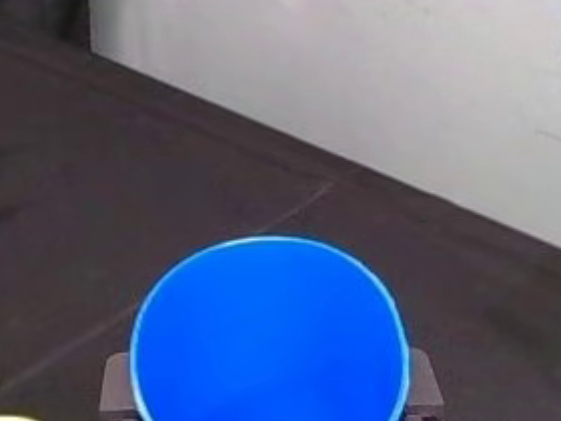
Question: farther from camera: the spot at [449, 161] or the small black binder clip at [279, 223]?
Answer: no small black binder clip in this image

Question: How much extra depth does the spot at [129, 9] have over the spot at [411, 279]? Report lengths in centimetres. Round it. Write numbers in words.
Answer: sixty-nine centimetres

Question: How far from the spot at [33, 403] is the spot at [245, 109]? Report lengths in centimetres. Round it. Write numbers in words.
Answer: seventy-four centimetres

Question: Find the blue cup and give the pixel.
Answer: [271, 385]

